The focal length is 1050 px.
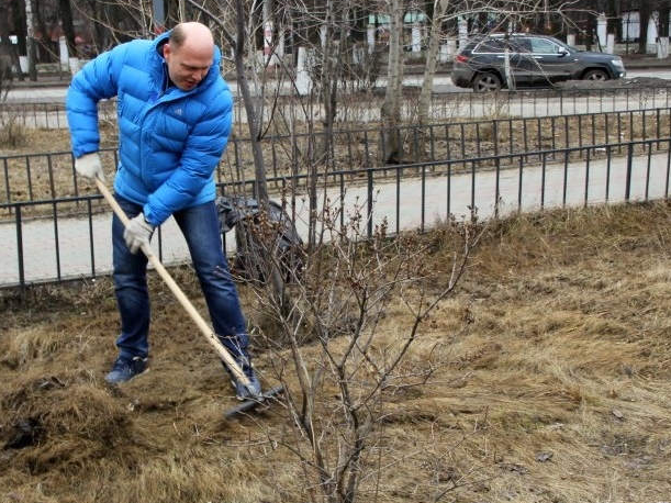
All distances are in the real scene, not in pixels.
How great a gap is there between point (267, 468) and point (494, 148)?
294 inches

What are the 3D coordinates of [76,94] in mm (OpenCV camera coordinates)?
(-1047, -632, 4229)

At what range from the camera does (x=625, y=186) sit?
329 inches

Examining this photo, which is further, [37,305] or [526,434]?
[37,305]

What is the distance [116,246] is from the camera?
13.9 feet

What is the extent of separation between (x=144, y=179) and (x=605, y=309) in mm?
2396

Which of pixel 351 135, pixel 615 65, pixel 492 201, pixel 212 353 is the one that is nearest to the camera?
pixel 212 353

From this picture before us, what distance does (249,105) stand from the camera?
4.53m

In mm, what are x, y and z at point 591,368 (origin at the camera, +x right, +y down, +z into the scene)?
(1079, 494, 4433)

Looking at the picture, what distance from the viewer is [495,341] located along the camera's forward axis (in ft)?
15.7

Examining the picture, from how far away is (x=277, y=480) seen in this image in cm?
340

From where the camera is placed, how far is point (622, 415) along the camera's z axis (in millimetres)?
3943

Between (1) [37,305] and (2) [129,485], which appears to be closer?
(2) [129,485]

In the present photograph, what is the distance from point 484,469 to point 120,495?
1.20m

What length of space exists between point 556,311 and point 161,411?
6.95 ft

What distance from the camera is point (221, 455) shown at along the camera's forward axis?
141 inches

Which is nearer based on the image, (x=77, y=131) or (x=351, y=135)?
(x=77, y=131)

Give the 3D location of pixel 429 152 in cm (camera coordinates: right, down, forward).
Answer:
(98, -104, 1099)

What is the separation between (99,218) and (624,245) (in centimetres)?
374

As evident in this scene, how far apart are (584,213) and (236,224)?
3.06m

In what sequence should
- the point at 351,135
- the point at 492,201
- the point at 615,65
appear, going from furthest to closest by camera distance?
the point at 615,65 > the point at 351,135 > the point at 492,201

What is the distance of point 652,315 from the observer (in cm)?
502

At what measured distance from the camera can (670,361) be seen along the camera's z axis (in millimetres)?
4464
